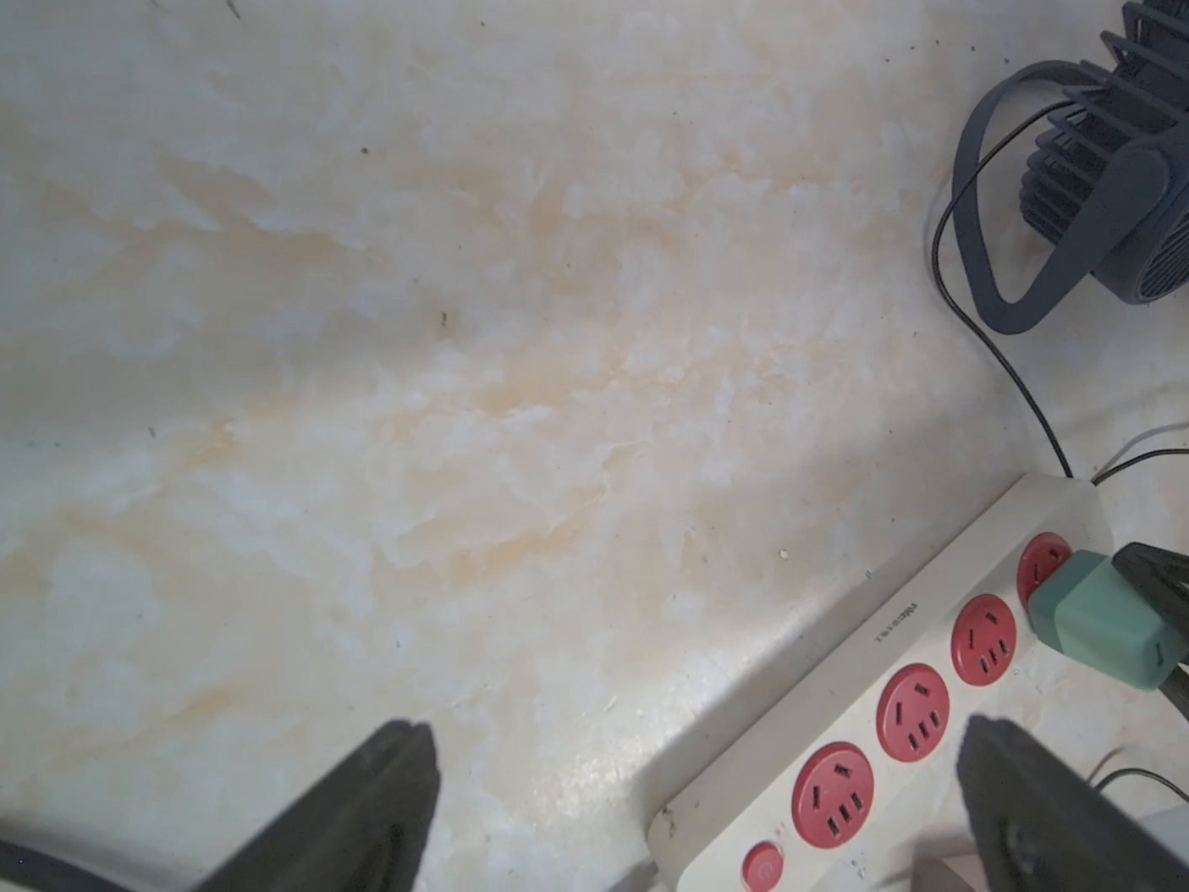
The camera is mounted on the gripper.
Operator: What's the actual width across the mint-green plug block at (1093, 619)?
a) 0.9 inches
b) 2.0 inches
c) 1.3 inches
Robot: c
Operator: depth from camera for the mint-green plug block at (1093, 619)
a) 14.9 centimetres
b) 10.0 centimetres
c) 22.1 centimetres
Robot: c
